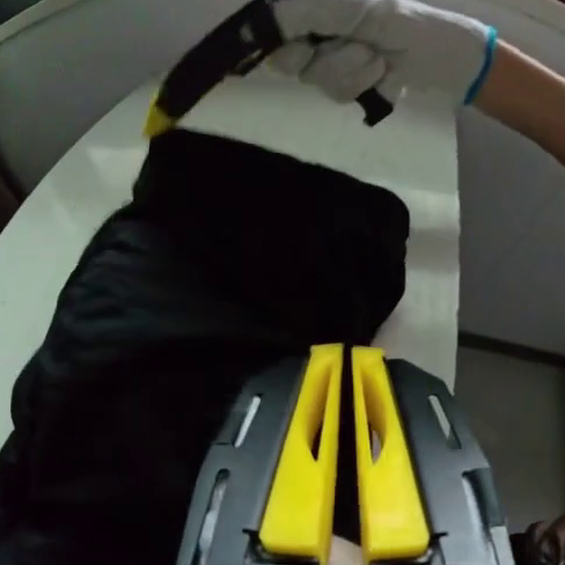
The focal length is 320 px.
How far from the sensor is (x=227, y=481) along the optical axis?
0.225 ft

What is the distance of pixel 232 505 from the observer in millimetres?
62

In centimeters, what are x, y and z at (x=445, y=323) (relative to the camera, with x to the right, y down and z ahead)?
(10.6, 2.5, 19.2)

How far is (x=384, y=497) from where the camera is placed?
5.9cm

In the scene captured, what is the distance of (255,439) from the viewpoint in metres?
0.079

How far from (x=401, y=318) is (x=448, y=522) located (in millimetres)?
155

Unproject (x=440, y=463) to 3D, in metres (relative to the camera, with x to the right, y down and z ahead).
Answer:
(0.037, 0.043, 0.062)

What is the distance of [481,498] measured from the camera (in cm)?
5.2

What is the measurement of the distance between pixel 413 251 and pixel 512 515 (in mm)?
1169

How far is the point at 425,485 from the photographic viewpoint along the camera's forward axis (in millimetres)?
58

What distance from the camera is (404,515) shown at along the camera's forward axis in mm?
53

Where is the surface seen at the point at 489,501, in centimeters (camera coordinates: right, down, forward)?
(4.4, 4.8, 5.0)

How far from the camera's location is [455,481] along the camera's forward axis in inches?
2.25

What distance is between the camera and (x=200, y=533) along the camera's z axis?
0.057 meters
